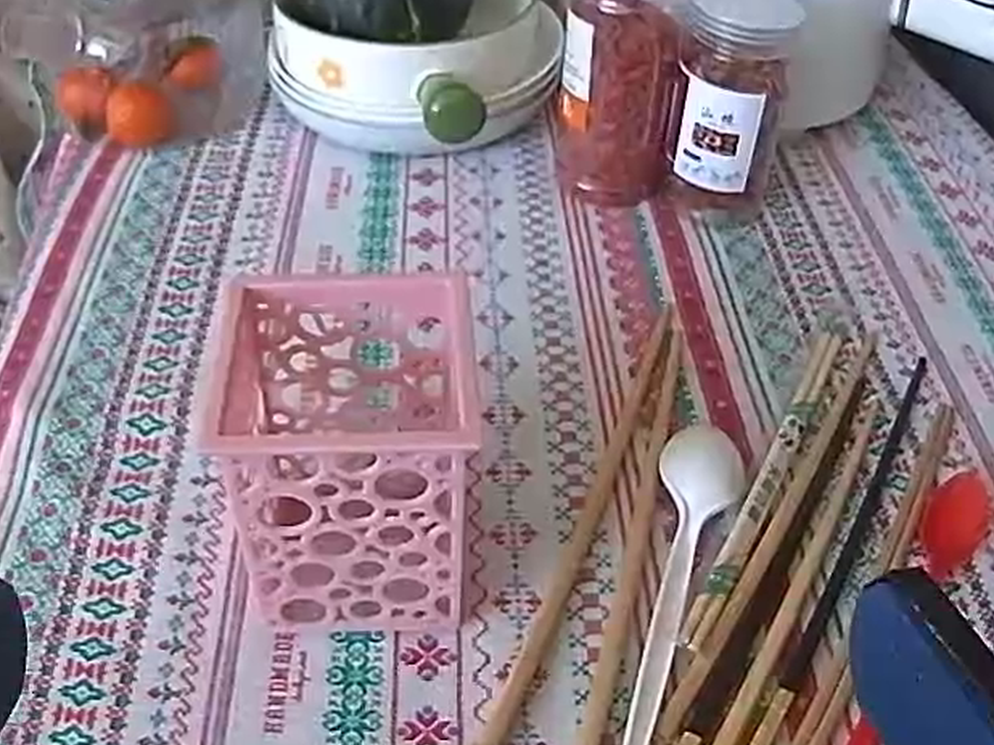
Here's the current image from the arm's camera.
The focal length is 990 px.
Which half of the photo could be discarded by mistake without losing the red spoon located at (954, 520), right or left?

Left

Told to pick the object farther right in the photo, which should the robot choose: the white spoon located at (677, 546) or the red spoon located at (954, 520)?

The red spoon

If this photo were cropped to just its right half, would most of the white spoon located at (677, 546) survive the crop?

Yes

